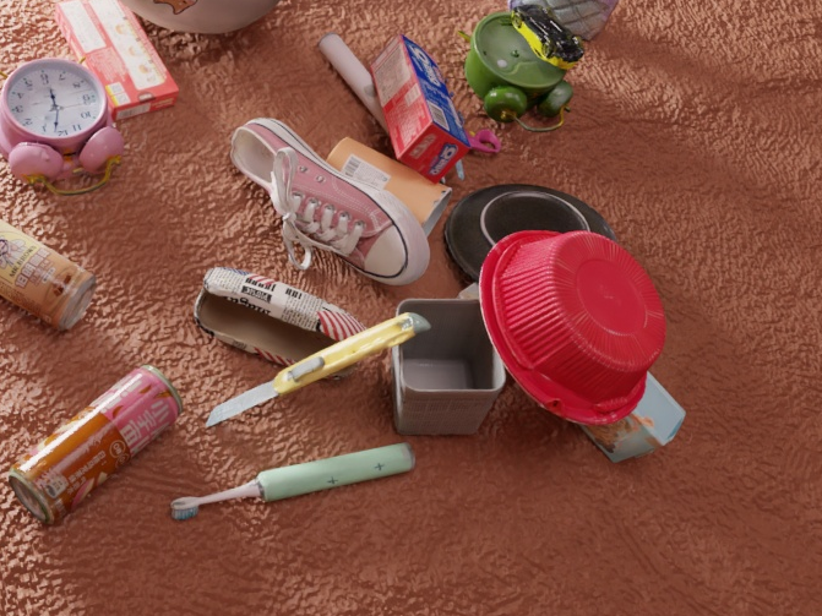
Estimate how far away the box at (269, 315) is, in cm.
103.9
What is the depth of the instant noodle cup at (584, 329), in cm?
99.7
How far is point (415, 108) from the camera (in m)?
1.151
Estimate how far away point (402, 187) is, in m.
1.111
